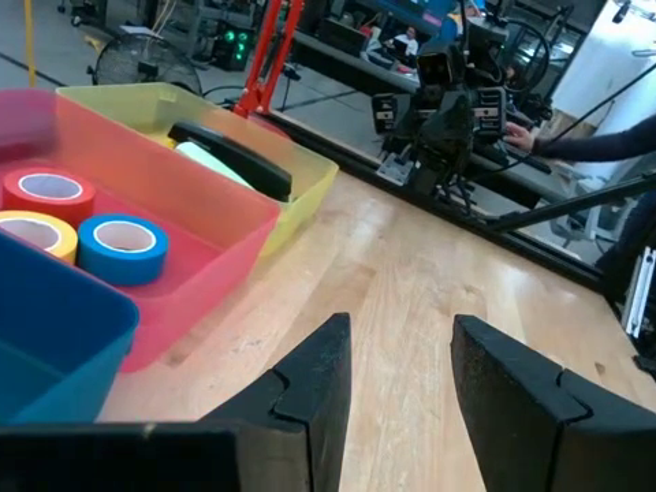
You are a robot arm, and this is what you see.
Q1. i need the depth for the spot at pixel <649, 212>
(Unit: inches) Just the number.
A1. 26.3

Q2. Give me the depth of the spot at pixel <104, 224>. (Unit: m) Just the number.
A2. 0.349

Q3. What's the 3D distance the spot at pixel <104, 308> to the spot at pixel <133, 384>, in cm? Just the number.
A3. 6.2

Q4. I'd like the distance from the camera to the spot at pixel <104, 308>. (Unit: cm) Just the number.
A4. 23.6

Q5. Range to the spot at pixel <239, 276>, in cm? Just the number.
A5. 38.2

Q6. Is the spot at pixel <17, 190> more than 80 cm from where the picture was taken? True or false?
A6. false

